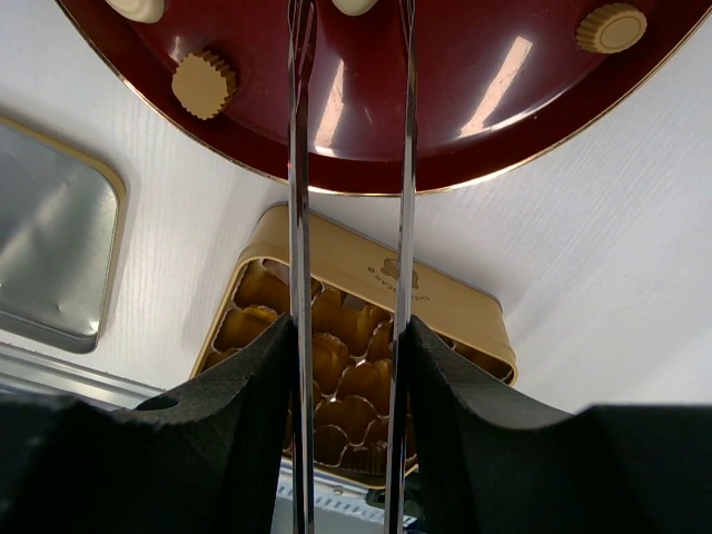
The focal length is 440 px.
1. Depth reading at the point at (122, 238) in cm?
About 29.5cm.
2. Guess how far the point at (626, 214) is from the lens. Give it in cm.
About 25.6cm.
3. Estimate the distance from the camera to the point at (488, 161). Give it in cm.
About 22.3cm.
4. Need the closer of the point at (253, 204) and the point at (32, 362) to the camera.
The point at (253, 204).
5. distance from camera to the point at (195, 129) in cm?
About 22.1cm.
6. How far is the point at (384, 225) from where the picture was taken in cm?
About 27.4cm.
7. Now find how far the point at (488, 161) is from the point at (626, 214). Give it in cm.
About 10.1cm.
